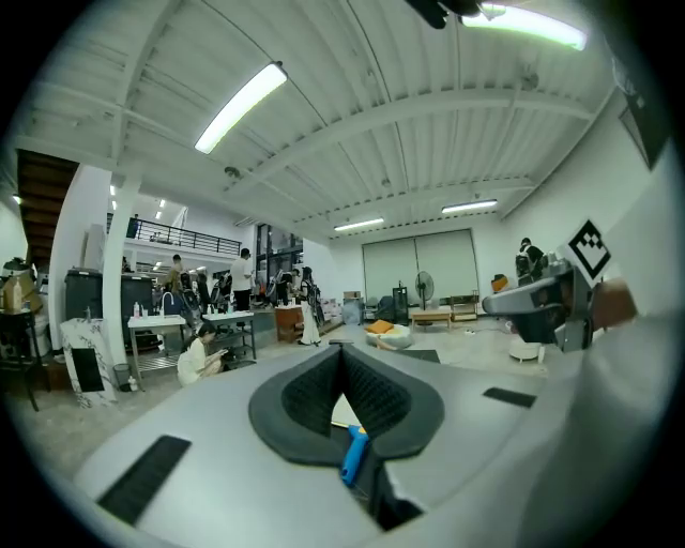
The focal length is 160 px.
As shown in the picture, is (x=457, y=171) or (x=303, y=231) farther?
(x=303, y=231)

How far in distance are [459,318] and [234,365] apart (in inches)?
198.99

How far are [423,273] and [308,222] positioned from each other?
11.222 feet

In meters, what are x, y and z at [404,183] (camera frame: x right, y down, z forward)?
(1.152, -1.550, 2.622)

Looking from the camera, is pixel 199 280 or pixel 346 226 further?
pixel 346 226

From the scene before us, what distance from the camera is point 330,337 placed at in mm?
3549

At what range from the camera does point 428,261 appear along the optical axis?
4.57 metres

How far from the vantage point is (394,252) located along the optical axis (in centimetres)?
503.8

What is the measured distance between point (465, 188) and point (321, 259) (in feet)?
15.69

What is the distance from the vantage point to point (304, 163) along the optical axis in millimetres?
2060

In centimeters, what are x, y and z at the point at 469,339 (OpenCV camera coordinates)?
(240.9, 134.1, 239.8)

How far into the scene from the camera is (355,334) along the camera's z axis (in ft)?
12.11

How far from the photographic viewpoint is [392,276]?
497.1cm

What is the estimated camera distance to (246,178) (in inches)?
80.20

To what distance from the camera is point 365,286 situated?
17.290 feet

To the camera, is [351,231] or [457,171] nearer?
[457,171]

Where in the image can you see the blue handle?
(353, 457)

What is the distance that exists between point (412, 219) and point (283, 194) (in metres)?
3.61
